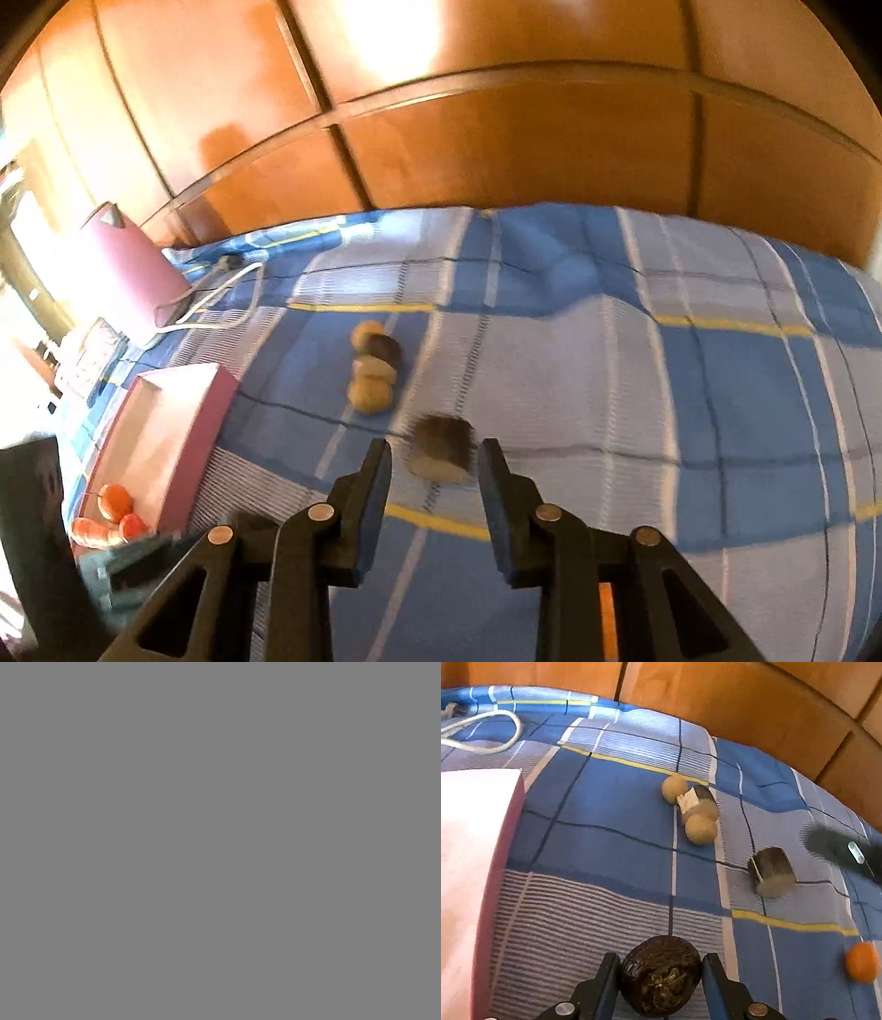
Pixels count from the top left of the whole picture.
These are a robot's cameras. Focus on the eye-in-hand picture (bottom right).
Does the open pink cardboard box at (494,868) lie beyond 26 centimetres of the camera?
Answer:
No
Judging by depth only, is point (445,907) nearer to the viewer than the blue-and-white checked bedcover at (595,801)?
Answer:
Yes
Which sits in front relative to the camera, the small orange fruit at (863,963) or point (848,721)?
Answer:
The small orange fruit at (863,963) is closest.
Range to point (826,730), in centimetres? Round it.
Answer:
36 centimetres or so.
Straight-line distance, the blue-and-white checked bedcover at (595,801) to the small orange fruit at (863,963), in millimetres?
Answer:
About 269 millimetres, straight-line.
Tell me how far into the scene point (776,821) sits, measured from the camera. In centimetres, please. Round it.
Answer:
It's 28 centimetres away.
